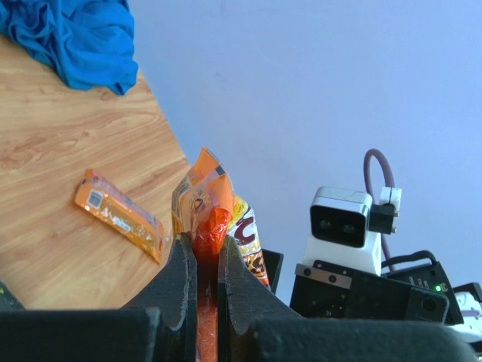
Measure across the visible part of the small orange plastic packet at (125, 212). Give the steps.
Actual size ≈ 4.9 cm
Opposite edges: (115, 228), (133, 202)
Size in pixels = √((133 − 115)² + (228 − 202)²) = 32 px
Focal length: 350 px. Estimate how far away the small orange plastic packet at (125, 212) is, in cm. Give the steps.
Depth = focal length × actual size / size in pixels = 350 × 4.9 / 32 = 53.6 cm
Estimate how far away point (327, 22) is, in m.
0.668
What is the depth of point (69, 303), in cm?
41.2
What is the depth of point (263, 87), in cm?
74.8
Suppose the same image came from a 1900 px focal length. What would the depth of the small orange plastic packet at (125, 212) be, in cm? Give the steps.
Depth = focal length × actual size / size in pixels = 1900 × 4.9 / 32 = 290.9 cm
